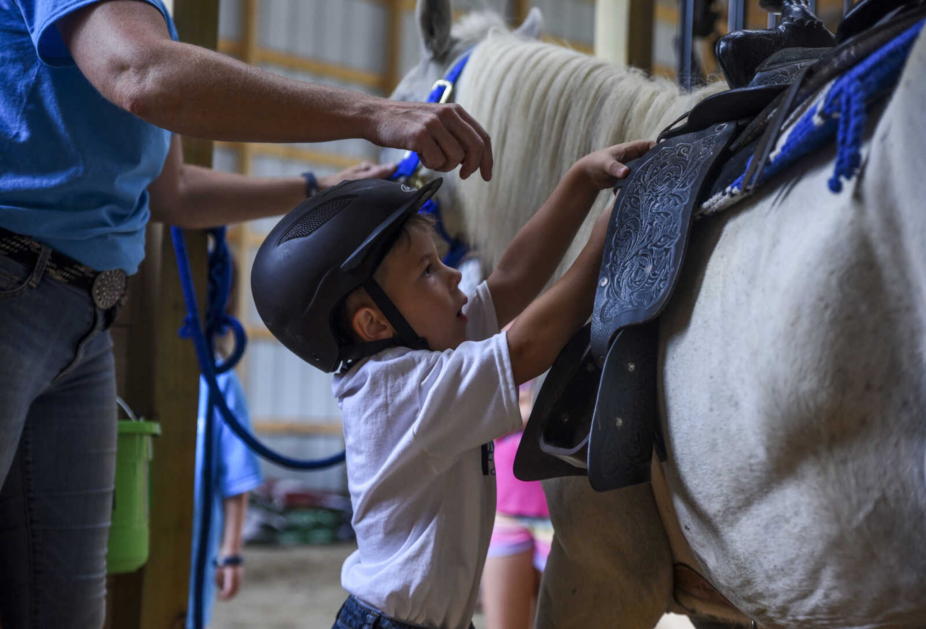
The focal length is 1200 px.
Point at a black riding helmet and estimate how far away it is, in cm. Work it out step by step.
Pixel: (332, 267)
Endpoints: (290, 348), (381, 180)
Size in pixels = √((381 - 290)² + (348 - 180)²) = 191 px
Actual size ≈ 24.6 cm
Distance = focal length · actual size / size in pixels = 1200 · 24.6 / 191 = 154.6 cm
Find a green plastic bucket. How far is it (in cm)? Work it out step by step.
Pixel: (131, 497)
Endpoints: (125, 571), (131, 411)
Size in pixels = √((131 - 125)² + (571 - 411)²) = 160 px
Actual size ≈ 26.8 cm
Distance = focal length · actual size / size in pixels = 1200 · 26.8 / 160 = 201.0 cm
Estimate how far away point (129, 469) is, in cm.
200.7
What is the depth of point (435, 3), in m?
2.239
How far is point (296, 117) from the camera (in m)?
1.455
